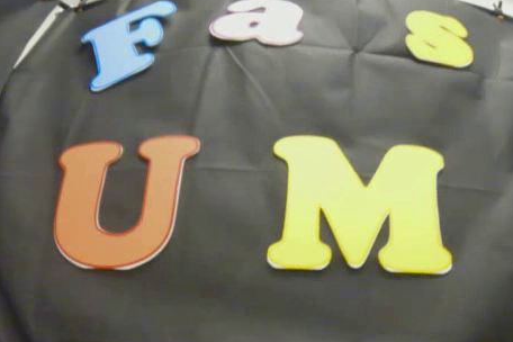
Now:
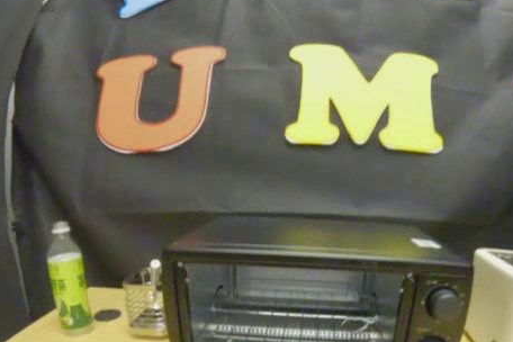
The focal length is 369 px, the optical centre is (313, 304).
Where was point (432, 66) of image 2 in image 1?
[437, 161]
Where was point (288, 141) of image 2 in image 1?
[271, 265]
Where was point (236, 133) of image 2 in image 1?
[210, 252]
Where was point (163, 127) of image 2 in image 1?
[126, 239]
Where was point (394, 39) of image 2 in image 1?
[393, 127]
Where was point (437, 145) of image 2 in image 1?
[445, 264]
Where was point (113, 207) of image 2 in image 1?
[68, 333]
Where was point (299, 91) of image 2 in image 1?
[284, 199]
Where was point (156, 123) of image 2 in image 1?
[119, 233]
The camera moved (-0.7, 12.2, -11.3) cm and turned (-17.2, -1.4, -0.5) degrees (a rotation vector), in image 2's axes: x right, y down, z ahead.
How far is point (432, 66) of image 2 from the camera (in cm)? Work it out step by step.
Match in image 1: (437, 161)
Lens distortion: too large to triangulate
Depth by eye ≈ 66.7 cm
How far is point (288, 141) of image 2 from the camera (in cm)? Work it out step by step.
Match in image 1: (271, 265)
Lens distortion: too large to triangulate
Depth by eye ≈ 69.9 cm
